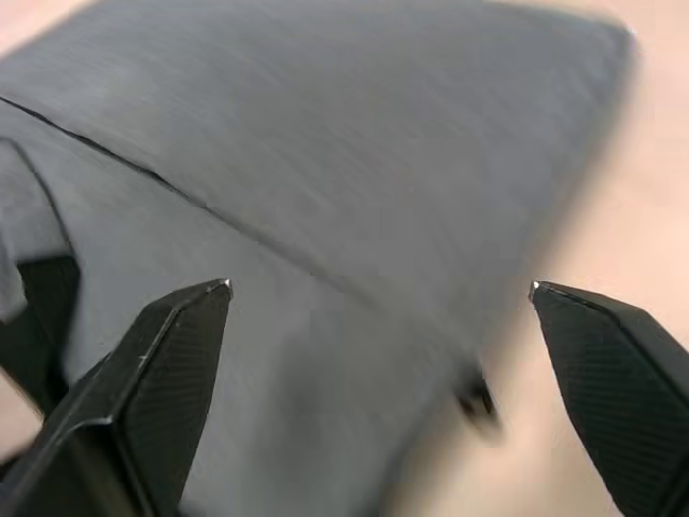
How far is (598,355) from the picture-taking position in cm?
7.6

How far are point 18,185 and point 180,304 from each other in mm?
198

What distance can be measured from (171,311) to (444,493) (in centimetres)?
9.5

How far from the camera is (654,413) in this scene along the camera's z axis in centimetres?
6.3

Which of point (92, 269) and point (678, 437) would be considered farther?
point (92, 269)

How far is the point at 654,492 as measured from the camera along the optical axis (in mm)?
63

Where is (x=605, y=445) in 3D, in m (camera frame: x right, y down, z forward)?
(0.047, 0.033, 0.074)

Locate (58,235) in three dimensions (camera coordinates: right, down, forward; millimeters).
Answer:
(-132, -11, 195)

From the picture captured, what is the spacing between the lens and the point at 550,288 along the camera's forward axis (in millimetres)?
94

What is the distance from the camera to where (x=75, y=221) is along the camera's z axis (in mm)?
196

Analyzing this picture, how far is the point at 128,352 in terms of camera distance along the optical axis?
0.213 feet

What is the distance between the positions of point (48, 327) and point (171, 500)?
0.489 ft

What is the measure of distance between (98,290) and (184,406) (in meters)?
0.13

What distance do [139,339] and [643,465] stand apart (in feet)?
0.27

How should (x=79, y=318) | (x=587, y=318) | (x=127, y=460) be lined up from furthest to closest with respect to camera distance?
(x=79, y=318), (x=587, y=318), (x=127, y=460)

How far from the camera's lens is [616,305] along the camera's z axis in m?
0.08

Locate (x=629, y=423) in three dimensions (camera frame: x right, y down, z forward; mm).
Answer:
(47, 27, 68)

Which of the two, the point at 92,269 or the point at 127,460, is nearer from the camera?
the point at 127,460

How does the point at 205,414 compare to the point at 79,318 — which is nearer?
the point at 205,414

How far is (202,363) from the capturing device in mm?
82

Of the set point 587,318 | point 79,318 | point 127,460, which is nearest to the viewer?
point 127,460

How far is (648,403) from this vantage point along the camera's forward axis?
0.06 m
